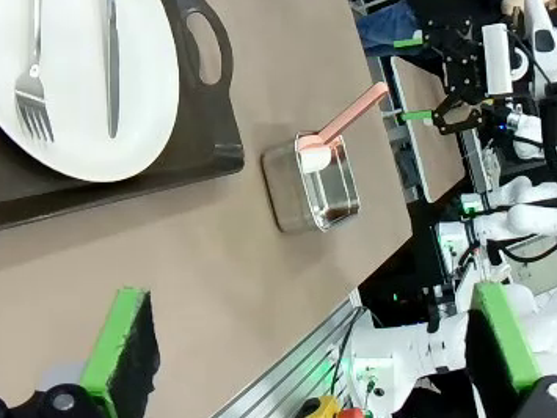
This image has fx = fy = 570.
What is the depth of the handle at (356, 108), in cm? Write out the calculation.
True span ≈ 10.7 cm
Edge pixels: (321, 138), (385, 85)
Span in pixels = √((385 - 321)² + (138 - 85)²) = 83 px
Depth = focal length · true span / span in pixels = 570 · 10.7 / 83 = 73.5 cm
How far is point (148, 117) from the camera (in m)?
0.490
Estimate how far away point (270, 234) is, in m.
0.672
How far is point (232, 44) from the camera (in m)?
0.724
